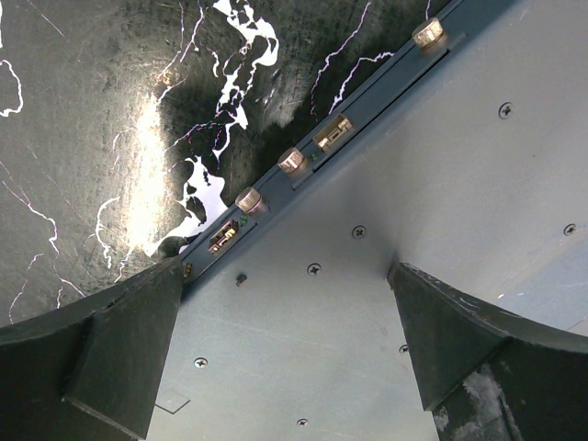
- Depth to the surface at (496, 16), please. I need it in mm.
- 115 millimetres
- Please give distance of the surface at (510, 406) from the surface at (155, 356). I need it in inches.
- 4.0 inches
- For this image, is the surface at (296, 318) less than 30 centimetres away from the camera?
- Yes
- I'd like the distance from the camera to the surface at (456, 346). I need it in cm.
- 9.6 centimetres
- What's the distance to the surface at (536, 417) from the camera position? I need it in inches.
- 2.7 inches
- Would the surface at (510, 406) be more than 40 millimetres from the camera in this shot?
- Yes
